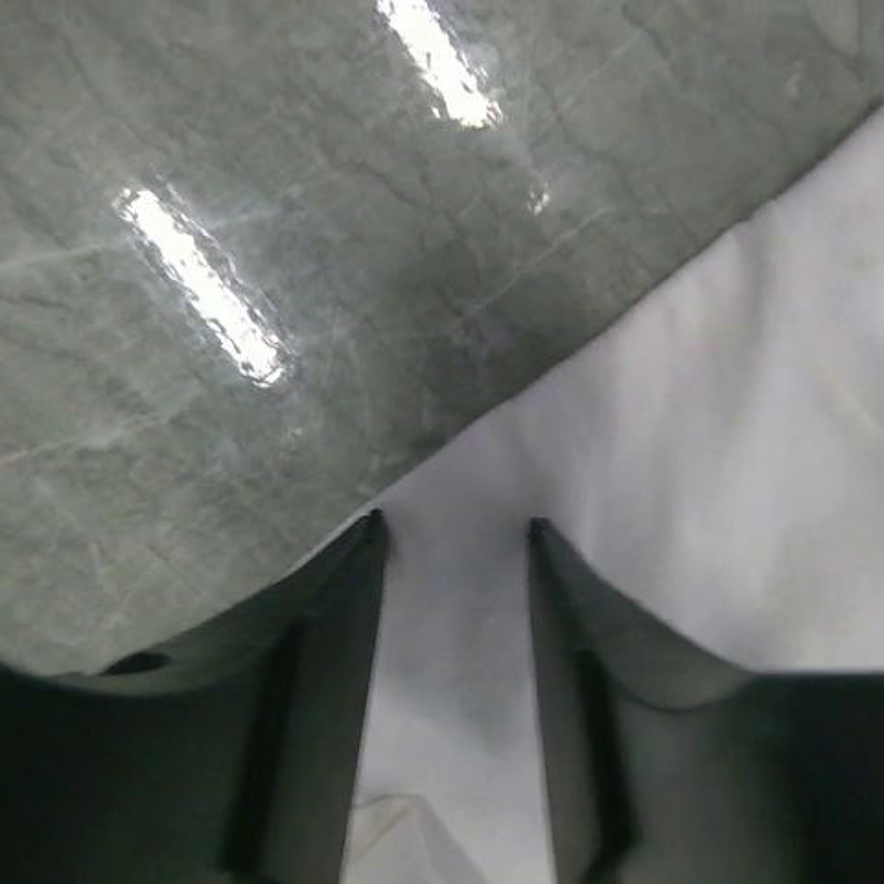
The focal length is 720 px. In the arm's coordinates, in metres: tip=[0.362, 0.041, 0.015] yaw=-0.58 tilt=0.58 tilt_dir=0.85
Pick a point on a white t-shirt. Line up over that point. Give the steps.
White t-shirt: pixel (811, 452)
Going straight down, the gripper lands at: (454, 523)
Offset right in the picture: about 0.076 m
Offset up in the picture: about 0.016 m
Picture right, in the arm's axes = (cos(yaw), sin(yaw)) = (cos(-0.58), sin(-0.58)) = (0.836, -0.548)
Picture up, in the arm's axes = (-sin(yaw), cos(yaw)) = (0.548, 0.836)
Move = offset right * picture right + offset up * picture up = 0.076 * (0.836, -0.548) + 0.016 * (0.548, 0.836) = (0.072, -0.028) m
Goal = tip + move = (0.362, 0.041) + (0.072, -0.028) = (0.434, 0.013) m
Distance to move = sqrt(0.072^2 + (-0.028)^2) = 0.077 m
Lined up before moving (within 0.02 m)? 0.077 >= 0.02, so no
